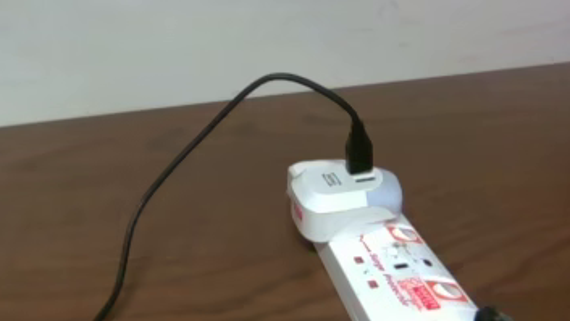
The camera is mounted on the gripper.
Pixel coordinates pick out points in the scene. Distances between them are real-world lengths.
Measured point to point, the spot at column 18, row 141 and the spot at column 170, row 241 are 26 centimeters apart.
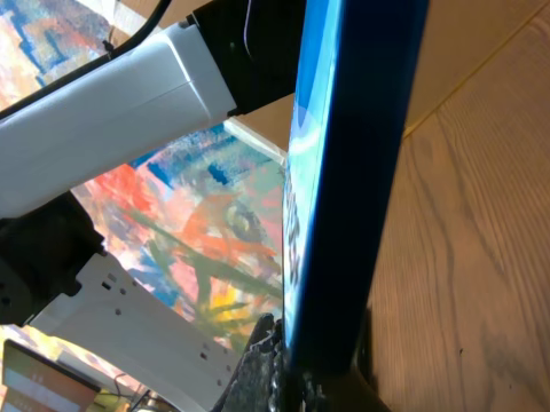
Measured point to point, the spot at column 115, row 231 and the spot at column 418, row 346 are 95 centimeters apart.
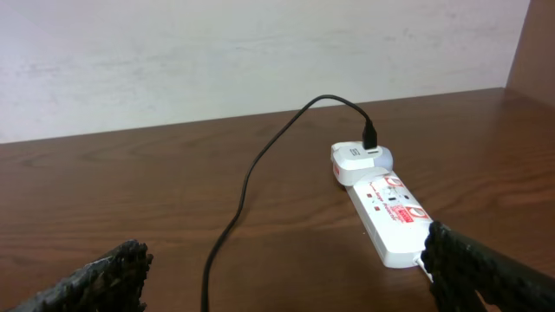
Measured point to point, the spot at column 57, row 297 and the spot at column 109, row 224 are 34 centimeters apart.
